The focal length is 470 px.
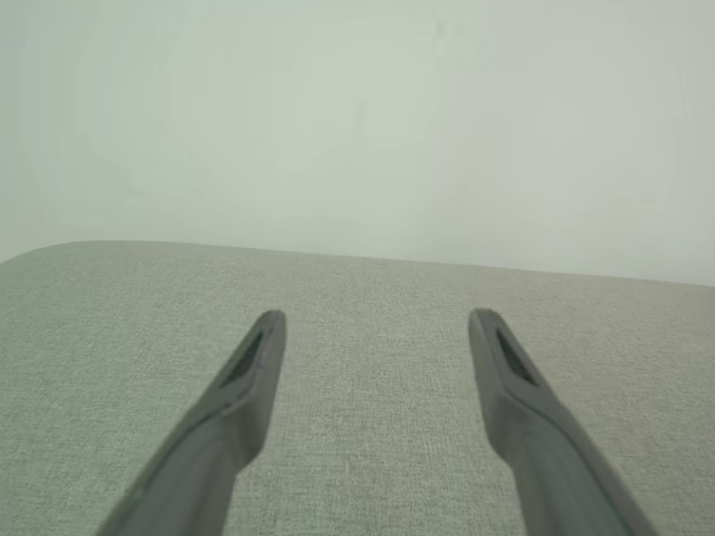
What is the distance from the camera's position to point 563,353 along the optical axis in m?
0.319

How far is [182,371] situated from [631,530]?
0.868 ft

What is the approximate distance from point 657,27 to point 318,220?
0.470 metres

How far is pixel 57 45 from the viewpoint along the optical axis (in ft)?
1.769

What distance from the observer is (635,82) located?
556mm

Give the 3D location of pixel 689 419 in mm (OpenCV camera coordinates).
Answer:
(200, 91, 268)

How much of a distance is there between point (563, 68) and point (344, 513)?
1.812ft

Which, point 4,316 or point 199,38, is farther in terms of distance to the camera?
point 199,38

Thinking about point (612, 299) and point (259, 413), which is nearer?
point (259, 413)

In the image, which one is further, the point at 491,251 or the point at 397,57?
the point at 491,251

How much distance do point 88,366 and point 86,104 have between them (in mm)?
417

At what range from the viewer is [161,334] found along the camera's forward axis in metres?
0.312

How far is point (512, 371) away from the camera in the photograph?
0.085 m

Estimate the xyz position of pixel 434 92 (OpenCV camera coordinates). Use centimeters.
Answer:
(9.2, -21.1, 55.9)

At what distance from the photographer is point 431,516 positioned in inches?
8.07

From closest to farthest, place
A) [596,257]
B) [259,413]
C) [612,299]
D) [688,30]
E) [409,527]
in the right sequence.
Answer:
[259,413] → [409,527] → [612,299] → [688,30] → [596,257]

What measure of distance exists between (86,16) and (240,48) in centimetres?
17.6

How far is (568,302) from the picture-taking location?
0.401 meters

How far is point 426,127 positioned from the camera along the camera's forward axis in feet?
1.884

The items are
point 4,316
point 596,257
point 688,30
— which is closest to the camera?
point 4,316

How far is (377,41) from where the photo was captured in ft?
1.767

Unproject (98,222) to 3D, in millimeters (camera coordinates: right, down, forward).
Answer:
(-343, -61, 617)

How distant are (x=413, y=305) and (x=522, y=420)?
0.295 m
